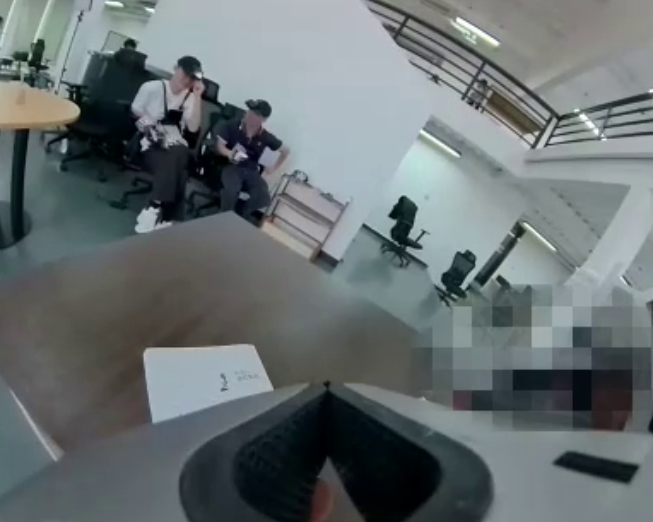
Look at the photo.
[request] Now determine: pixel (279, 113) or pixel (113, 183), which is farther from the camera?
[reply] Pixel (279, 113)
[request] depth of pixel (122, 216)
[reply] Approximately 172.1 cm
[request] Pixel (182, 274) — depth?
[reply] Approximately 51.4 cm
[request] Give the 3D distance separating pixel (122, 216) and pixel (113, 183).
[reply] Approximately 58.4 cm
[request] Let me know the depth of pixel (156, 288).
[reply] Approximately 44.2 cm
[request] Okay, pixel (284, 358) versus pixel (267, 274): which one's closer to the camera?
[reply] Pixel (284, 358)
[request] Work out how far pixel (156, 288) is from pixel (182, 274).
[reply] Approximately 7.7 cm
[request] Using depth, how far is pixel (279, 113) from pixel (267, 274)?
[reply] Approximately 244.2 cm
